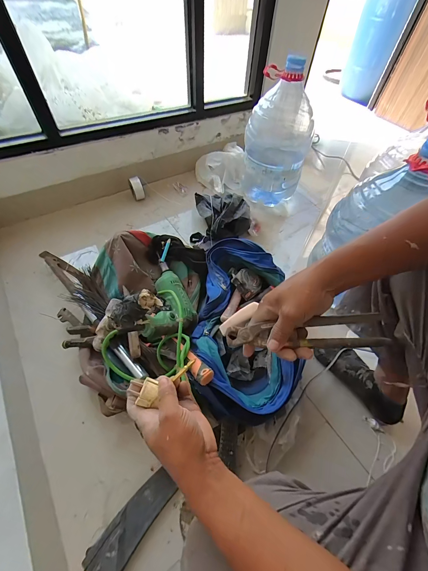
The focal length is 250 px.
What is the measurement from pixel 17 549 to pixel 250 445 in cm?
41.3

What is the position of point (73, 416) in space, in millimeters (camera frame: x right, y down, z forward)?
(-316, 293, 583)

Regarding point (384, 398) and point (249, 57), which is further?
point (249, 57)

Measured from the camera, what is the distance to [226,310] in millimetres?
629

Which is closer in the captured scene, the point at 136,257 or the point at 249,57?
the point at 136,257

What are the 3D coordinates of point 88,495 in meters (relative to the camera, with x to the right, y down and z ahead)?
(-0.247, 0.416, 0.516)

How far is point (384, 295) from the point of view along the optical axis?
431 mm

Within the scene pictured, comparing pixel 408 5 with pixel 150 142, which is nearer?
pixel 150 142

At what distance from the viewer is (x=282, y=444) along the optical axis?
0.531 meters

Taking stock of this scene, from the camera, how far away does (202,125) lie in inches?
41.57

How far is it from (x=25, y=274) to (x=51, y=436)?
0.507m

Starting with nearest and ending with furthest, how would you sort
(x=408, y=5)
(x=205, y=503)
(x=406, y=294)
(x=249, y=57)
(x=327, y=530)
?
(x=205, y=503) → (x=327, y=530) → (x=406, y=294) → (x=249, y=57) → (x=408, y=5)

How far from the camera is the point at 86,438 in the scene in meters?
0.567

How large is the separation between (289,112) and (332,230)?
1.342 feet

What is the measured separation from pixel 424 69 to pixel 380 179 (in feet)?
4.902

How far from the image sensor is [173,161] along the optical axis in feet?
3.563

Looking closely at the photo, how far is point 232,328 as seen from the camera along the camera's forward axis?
36.0cm

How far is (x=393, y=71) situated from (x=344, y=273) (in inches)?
76.38

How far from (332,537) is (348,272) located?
30.9cm

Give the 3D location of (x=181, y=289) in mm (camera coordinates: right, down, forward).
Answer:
(-83, 8, 654)

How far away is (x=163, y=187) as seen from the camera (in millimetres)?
1080

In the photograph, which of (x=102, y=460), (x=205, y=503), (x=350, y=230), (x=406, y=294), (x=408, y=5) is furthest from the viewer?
(x=408, y=5)

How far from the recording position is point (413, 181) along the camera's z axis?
0.518 metres
